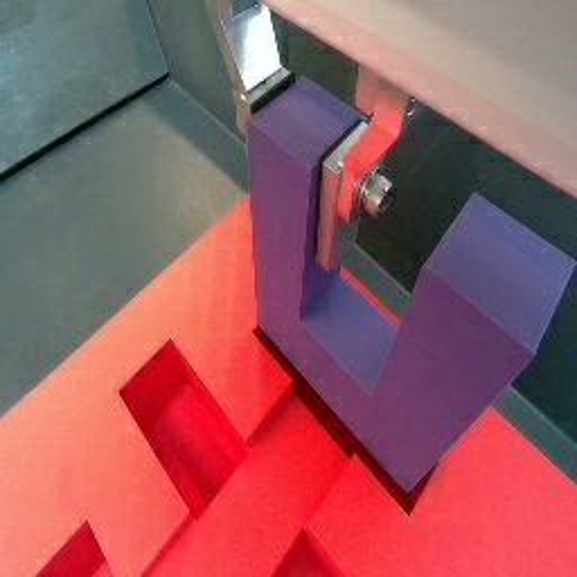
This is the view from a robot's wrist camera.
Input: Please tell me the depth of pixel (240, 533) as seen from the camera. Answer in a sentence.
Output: Along the camera's viewing axis, pixel (240, 533) is 0.162 m out.
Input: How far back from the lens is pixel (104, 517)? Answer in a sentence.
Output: The camera depth at pixel (104, 517) is 0.156 m.
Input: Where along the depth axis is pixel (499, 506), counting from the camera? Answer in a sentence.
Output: Looking through the camera, pixel (499, 506) is about 0.160 m away.
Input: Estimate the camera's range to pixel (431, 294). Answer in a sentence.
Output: In this image, the depth of pixel (431, 294) is roughly 0.102 m.
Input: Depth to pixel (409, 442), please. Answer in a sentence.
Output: In this image, the depth of pixel (409, 442) is roughly 0.147 m.
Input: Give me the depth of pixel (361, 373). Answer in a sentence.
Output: The distance between the lens and pixel (361, 373) is 0.158 m.
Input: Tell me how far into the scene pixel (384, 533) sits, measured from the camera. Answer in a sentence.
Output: Pixel (384, 533) lies at roughly 0.155 m from the camera.
